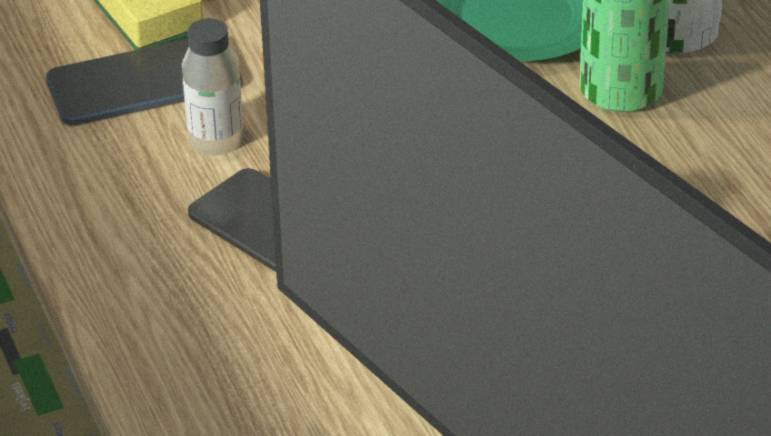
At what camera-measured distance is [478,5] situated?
6.651ft

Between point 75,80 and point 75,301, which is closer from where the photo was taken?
point 75,301

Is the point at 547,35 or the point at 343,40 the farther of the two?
the point at 547,35

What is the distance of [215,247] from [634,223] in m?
0.604

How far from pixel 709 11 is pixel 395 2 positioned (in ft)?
2.117

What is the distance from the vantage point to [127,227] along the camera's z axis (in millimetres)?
1831

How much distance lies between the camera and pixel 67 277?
1791 millimetres

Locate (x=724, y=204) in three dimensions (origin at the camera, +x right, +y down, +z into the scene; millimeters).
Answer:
(252, -10, 1840)

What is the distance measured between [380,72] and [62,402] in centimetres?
149.3

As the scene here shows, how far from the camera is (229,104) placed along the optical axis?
73.48 inches

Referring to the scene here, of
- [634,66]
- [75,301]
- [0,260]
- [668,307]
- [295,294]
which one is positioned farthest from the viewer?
[0,260]

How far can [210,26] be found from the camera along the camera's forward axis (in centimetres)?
184.5

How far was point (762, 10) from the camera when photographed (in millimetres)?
2023

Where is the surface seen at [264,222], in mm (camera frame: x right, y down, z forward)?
(-89, 3, 1821)

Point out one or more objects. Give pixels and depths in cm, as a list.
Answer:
- phone (119, 84): 194.9 cm

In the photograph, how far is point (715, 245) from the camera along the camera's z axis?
3.982 feet

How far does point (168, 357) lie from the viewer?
67.96 inches

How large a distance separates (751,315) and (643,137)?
27.41 inches
